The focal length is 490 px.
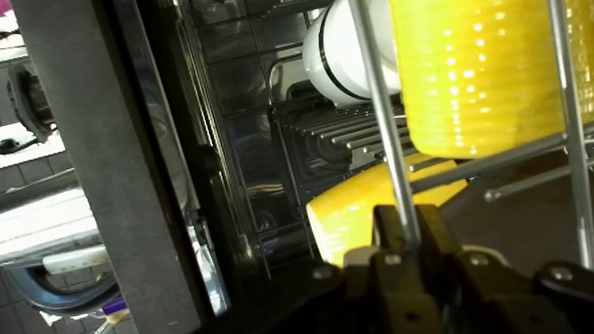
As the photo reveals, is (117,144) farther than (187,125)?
No

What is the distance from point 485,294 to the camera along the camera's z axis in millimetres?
110

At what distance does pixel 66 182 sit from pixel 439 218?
64.6 centimetres

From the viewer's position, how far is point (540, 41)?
0.582ft

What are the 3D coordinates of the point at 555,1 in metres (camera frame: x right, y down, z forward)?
(0.086, -0.055, 0.160)

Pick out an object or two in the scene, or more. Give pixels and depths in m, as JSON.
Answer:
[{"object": "yellow mug", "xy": [481, 51], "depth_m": 0.187}]

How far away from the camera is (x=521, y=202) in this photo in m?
0.200

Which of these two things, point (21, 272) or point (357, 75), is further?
point (21, 272)

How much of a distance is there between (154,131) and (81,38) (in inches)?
2.82

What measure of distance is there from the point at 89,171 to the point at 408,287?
231mm

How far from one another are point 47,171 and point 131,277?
1.964ft

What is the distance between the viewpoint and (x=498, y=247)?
19.5cm

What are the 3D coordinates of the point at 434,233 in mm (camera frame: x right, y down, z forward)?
(42, 20, 146)

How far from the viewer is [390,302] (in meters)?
0.098

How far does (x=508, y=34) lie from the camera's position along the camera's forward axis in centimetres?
18.1

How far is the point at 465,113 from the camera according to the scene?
0.639 feet

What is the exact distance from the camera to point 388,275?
117 mm

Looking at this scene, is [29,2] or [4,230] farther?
[4,230]
